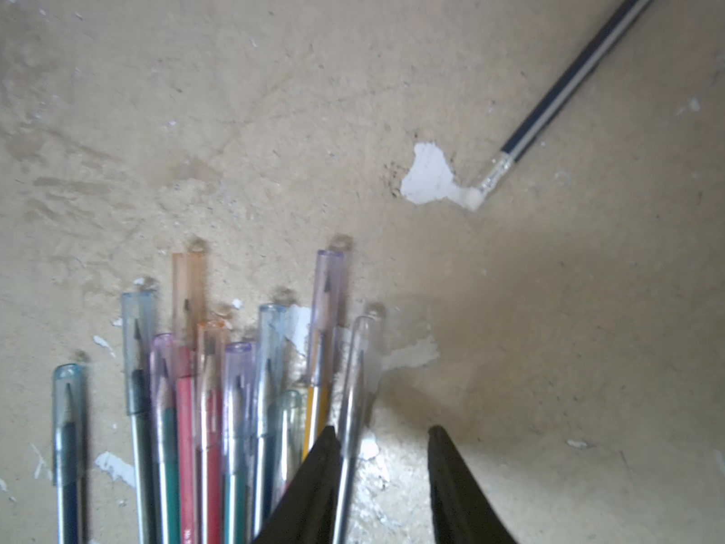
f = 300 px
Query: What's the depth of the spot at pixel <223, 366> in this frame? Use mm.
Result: About 123 millimeters
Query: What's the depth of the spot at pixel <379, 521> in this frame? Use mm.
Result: About 119 millimeters
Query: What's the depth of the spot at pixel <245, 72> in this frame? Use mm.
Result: About 123 millimeters
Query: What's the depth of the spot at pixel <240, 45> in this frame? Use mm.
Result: About 123 millimeters
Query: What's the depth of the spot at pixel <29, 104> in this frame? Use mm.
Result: About 145 millimeters
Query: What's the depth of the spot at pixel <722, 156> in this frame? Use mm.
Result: About 91 millimeters
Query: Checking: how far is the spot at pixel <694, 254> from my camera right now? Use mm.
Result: About 93 millimeters
